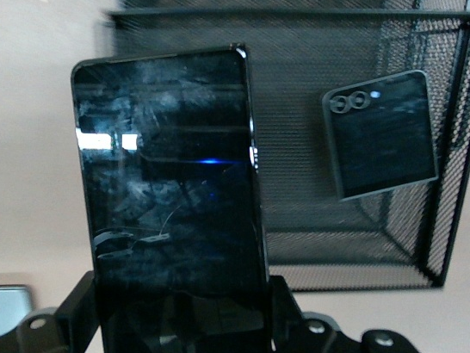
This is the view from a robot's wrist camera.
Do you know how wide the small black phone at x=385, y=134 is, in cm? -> 7.2 centimeters.
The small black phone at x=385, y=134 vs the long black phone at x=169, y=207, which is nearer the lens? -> The long black phone.
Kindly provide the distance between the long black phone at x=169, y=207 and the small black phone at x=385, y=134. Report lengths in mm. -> 173 millimeters.
